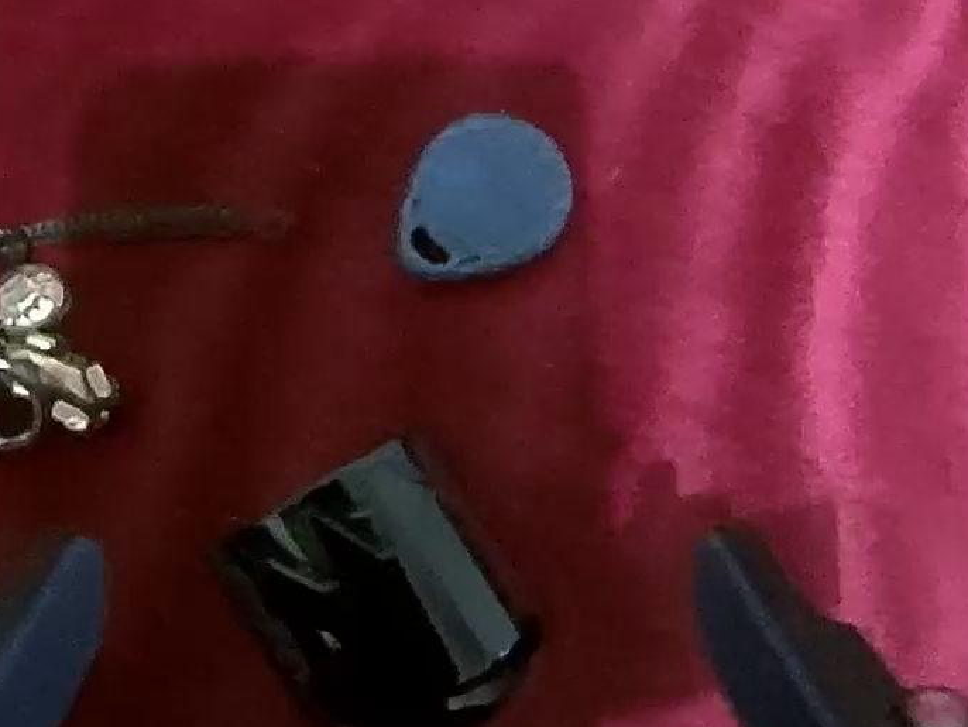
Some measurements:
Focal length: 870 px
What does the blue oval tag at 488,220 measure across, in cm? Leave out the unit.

2.9

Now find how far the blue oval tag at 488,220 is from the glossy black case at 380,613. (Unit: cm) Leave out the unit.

6.8

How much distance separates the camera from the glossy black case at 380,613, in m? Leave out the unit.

0.106

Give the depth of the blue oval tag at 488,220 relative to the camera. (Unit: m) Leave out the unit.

0.144

